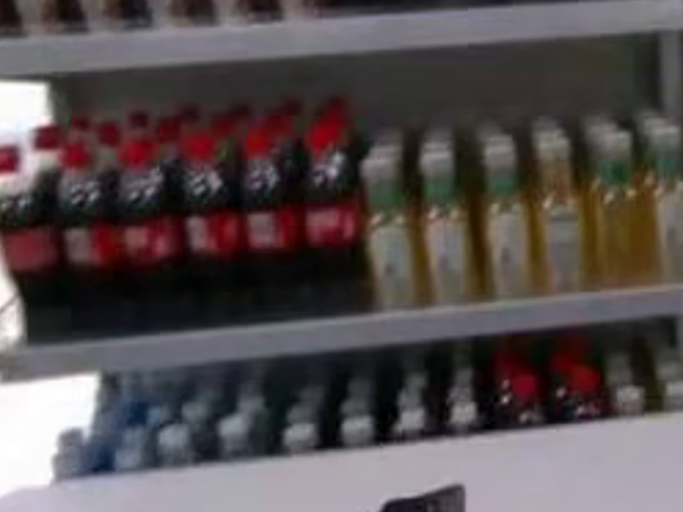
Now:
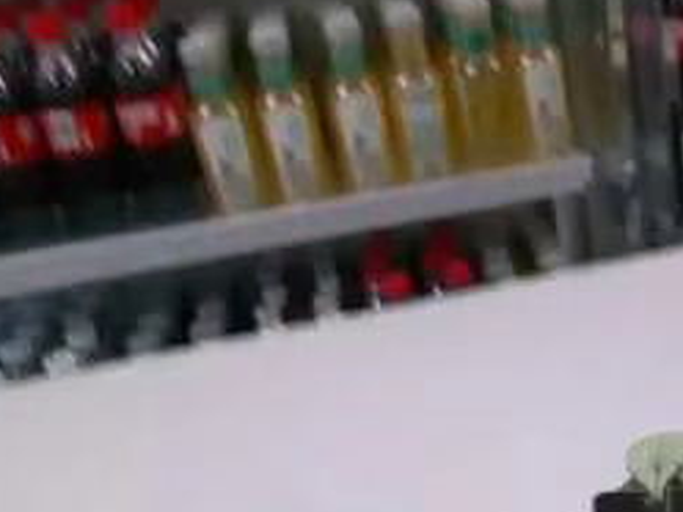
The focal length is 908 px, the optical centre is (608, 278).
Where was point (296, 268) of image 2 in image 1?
[438, 357]
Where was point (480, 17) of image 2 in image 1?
[622, 151]
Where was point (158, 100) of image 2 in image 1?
[340, 208]
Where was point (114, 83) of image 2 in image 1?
[305, 192]
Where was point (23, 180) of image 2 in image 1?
[224, 268]
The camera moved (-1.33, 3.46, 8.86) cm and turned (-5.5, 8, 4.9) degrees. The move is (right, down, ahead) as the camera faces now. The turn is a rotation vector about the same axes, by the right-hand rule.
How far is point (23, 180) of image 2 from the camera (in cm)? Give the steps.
In image 1: (224, 268)
Lens distortion: too large to triangulate
Estimated depth ≈ 94.3 cm
